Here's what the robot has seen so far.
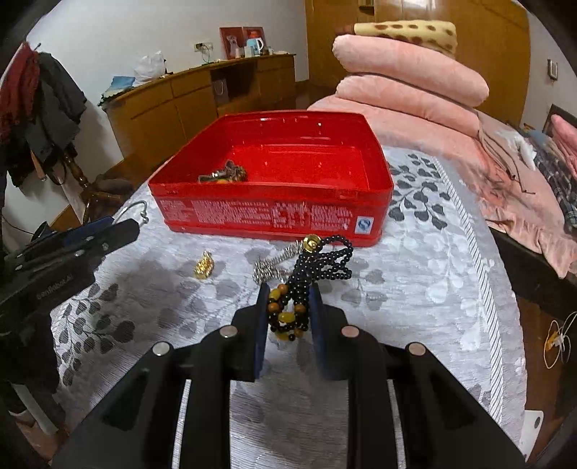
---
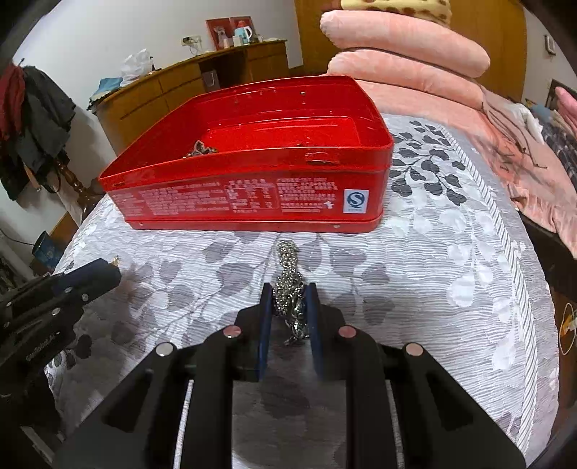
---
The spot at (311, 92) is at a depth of 0.268 metres.
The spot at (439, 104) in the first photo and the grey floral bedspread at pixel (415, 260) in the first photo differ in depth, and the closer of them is the grey floral bedspread at pixel (415, 260) in the first photo.
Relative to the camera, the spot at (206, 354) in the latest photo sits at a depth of 0.062 metres.
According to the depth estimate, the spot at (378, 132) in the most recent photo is 0.143 metres from the camera.
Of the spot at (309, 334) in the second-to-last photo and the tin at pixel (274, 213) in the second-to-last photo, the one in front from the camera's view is the spot at (309, 334) in the second-to-last photo.
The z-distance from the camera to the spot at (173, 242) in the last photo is 0.173 metres.
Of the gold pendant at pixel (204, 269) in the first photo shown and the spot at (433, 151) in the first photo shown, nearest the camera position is the gold pendant at pixel (204, 269) in the first photo shown.
